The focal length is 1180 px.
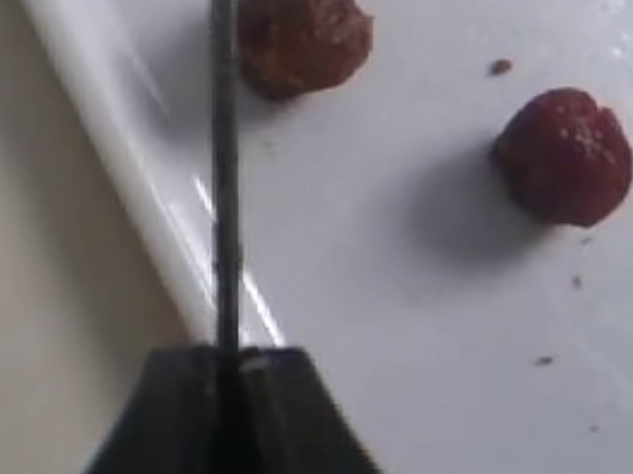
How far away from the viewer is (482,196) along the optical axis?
253mm

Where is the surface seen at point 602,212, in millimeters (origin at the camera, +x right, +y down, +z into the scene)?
(57, -5, 244)

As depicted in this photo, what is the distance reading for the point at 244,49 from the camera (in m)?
0.235

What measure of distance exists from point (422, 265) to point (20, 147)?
84 millimetres

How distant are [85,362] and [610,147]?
0.361 feet

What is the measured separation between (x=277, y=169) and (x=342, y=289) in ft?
0.089

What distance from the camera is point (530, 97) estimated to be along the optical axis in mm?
263

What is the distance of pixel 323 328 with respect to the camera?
23.3 cm

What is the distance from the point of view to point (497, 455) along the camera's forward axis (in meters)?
0.239

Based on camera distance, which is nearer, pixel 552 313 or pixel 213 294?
pixel 213 294

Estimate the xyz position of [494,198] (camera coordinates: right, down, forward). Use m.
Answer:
(0.037, -0.008, 0.253)

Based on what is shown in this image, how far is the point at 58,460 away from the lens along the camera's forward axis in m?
0.214

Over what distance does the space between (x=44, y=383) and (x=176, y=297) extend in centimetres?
2.9

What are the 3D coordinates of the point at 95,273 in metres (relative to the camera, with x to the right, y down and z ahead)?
(-0.042, 0.007, 0.224)

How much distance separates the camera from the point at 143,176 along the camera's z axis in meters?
0.224

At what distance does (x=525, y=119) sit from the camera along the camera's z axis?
0.243m

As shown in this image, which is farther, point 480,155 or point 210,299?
point 480,155

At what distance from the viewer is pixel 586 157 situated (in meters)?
0.237

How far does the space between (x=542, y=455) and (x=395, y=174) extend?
2.43 inches
